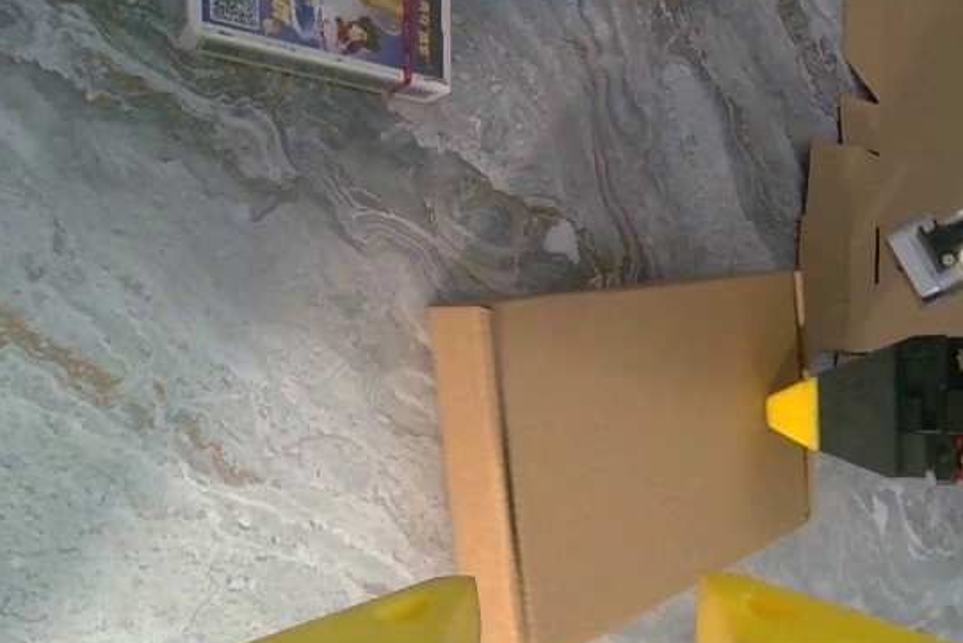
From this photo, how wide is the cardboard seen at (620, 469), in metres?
0.139 m
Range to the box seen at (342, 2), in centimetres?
23.3 cm
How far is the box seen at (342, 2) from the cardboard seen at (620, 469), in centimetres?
20.1 cm
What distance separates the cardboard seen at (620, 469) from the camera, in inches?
11.5 in
